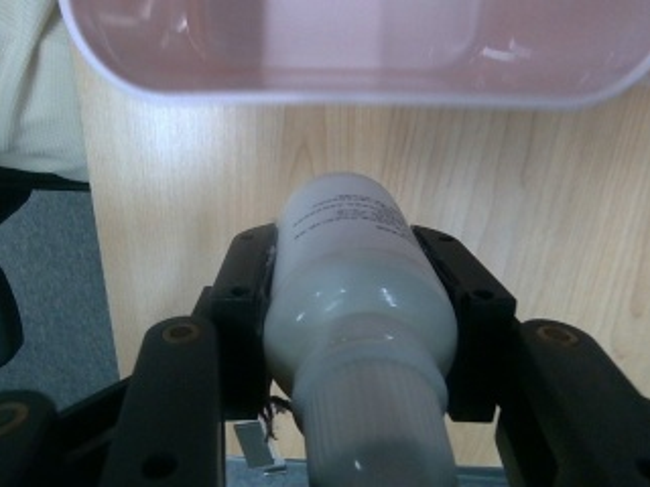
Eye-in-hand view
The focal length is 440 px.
Q1. Verify: the surface at (183, 153) has smaller depth from the camera than the surface at (330, 317).
A1. No

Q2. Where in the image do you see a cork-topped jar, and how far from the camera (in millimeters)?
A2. No cork-topped jar visible

Q3. Locate a small white bottle and estimate the distance from the camera (millimeters).
A3. (356, 305), 70 millimetres

